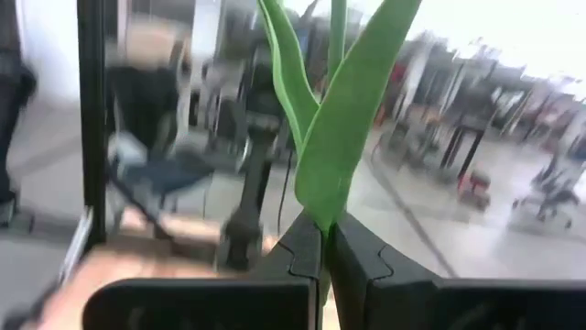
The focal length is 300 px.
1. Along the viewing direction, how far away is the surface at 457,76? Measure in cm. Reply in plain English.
The surface at 457,76 appears at a camera distance of 423.2cm.
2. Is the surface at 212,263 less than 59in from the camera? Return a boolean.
true
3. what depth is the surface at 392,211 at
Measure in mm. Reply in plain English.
The distance from the camera to the surface at 392,211 is 3253mm.
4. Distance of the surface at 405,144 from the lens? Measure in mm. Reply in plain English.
The distance between the lens and the surface at 405,144 is 4824mm.
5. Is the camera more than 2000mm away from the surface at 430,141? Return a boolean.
true
